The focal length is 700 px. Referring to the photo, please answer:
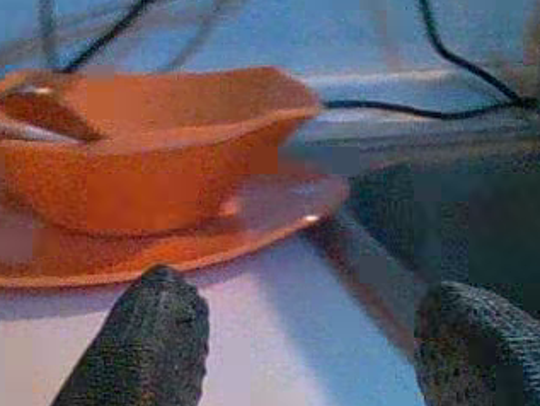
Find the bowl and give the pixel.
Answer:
[133,154]

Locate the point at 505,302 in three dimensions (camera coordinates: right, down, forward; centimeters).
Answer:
(3.1, 1.3, 8.9)

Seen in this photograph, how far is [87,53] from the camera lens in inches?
19.42

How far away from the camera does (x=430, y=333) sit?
0.096 meters

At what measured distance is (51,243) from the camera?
31.8 cm

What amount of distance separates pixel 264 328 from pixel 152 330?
0.563 feet

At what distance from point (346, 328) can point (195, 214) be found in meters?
0.109

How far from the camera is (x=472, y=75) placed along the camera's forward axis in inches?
22.76

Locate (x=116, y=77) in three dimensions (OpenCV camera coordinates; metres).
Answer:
(-0.093, -0.075, 0.425)

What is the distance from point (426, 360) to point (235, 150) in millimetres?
202

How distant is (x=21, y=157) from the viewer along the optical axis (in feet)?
0.896

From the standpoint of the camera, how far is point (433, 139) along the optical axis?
1.680 feet

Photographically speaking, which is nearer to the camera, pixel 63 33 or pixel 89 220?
pixel 89 220

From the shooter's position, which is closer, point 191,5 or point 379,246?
point 379,246

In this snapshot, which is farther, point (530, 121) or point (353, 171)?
point (530, 121)

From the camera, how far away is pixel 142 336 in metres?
0.080

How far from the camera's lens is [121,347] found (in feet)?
0.255

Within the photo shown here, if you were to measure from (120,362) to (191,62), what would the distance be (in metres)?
0.475
